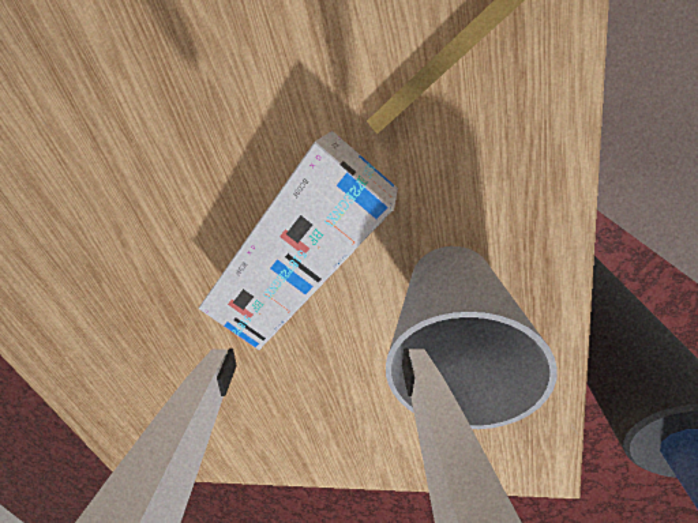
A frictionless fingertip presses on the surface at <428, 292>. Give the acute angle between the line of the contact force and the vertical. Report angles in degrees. 82 deg
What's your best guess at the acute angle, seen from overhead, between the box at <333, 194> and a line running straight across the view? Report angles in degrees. 52 deg
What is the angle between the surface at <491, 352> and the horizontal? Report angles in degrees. 82 deg
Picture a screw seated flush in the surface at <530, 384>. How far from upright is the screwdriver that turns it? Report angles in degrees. 82 deg
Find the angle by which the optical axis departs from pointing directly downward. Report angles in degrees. 31 deg
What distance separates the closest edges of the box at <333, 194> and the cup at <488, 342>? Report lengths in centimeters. 4 cm
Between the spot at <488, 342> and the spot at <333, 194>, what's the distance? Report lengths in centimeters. 14 cm
